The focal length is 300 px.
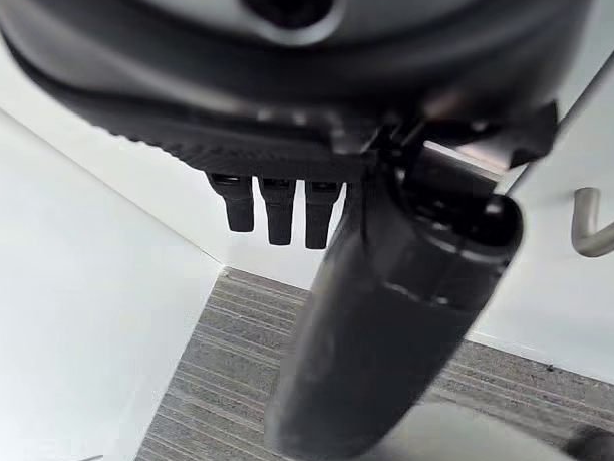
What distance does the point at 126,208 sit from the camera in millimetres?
485

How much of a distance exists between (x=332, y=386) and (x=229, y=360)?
0.69 metres

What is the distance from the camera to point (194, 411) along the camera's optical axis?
0.64 m

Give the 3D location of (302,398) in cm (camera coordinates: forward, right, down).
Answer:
(6.8, -0.1, 3.8)

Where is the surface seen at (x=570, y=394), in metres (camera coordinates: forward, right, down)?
(0.508, 0.474, 0.294)

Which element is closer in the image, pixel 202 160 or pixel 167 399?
pixel 202 160

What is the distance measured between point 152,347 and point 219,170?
0.64 metres

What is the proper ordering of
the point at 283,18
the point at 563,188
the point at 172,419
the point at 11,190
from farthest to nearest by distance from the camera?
the point at 172,419 > the point at 11,190 > the point at 563,188 > the point at 283,18

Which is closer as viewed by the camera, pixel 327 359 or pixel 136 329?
pixel 327 359

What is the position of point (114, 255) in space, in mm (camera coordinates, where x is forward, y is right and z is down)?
(483, -291, 39)

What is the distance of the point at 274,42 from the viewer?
0.04m

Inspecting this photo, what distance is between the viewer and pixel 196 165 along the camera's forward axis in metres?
0.08

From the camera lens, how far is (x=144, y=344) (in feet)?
1.92

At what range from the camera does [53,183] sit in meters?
0.39

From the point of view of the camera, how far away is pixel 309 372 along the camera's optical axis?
2.51 inches

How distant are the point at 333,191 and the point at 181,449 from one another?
0.72 meters

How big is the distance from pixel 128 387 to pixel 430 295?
2.255 feet

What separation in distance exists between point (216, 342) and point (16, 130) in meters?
0.52

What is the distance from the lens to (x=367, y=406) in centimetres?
6.3

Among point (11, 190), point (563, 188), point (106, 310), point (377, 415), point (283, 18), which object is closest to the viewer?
point (283, 18)

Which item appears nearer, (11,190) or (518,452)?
(518,452)

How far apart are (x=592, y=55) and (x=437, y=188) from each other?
9.9 centimetres

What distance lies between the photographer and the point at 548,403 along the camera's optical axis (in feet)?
1.68
